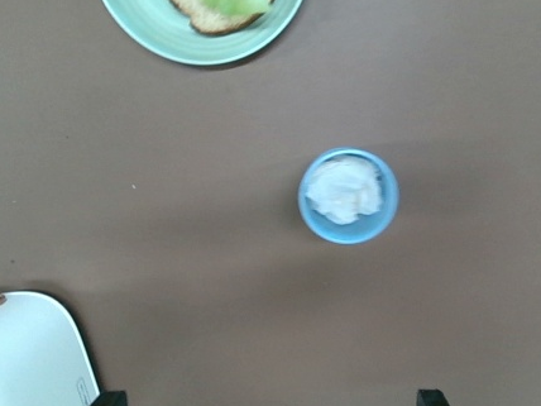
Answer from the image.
What distance separates the spot at pixel [34, 81] from the camera, in meters? No need to be exact.
0.50
distance camera the spot at pixel [114, 80]
Use meters. No need to be exact.
0.49
please estimate depth for the spot at pixel [132, 215]
Use meters. No need to be exact.
0.52
